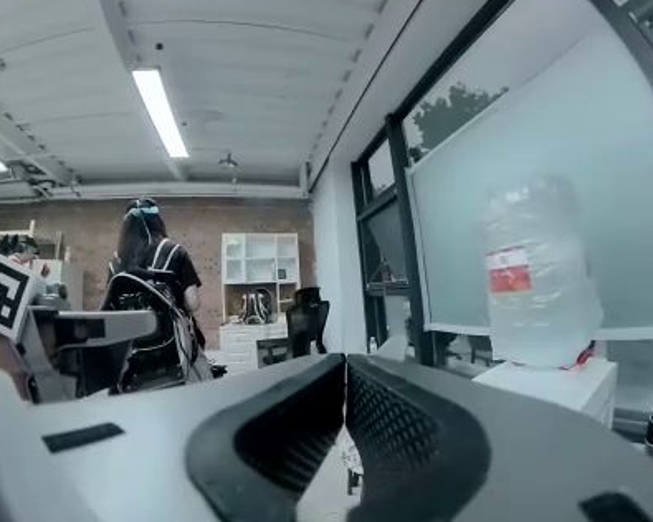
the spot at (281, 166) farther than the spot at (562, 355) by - 300cm
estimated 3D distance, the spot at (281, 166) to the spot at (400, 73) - 225cm
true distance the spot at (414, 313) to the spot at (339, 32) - 217cm
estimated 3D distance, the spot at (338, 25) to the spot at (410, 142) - 108cm
